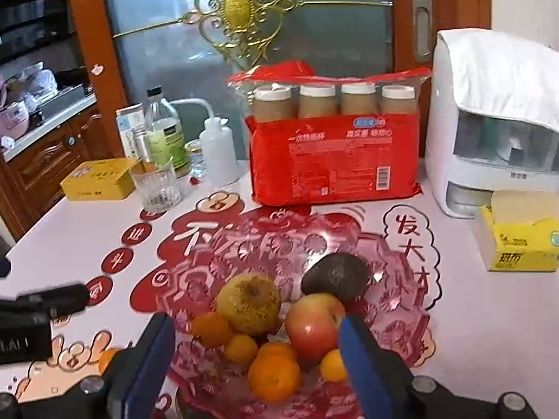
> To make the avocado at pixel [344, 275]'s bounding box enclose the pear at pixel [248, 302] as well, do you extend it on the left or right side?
left
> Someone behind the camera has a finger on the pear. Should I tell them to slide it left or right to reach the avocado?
right
